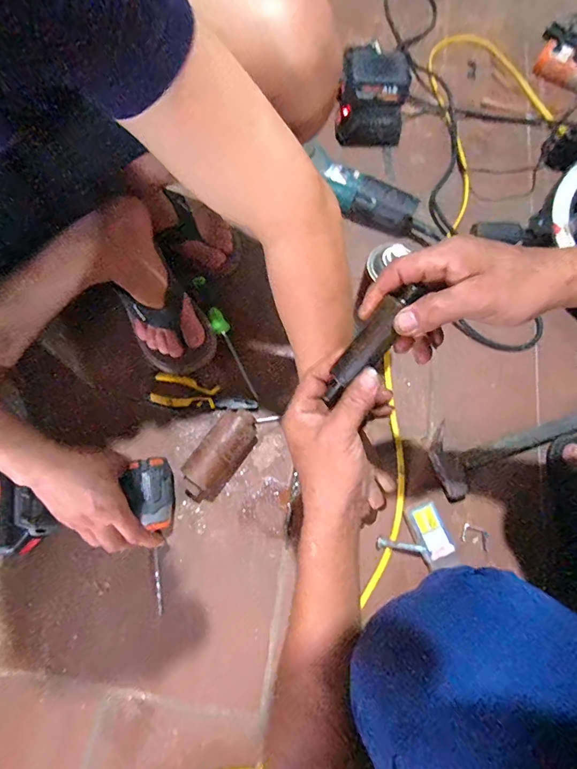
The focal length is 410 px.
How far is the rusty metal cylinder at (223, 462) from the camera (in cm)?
59.9
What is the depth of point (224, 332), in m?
0.654
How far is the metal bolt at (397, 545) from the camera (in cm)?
57.6
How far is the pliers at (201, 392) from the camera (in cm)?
64.9
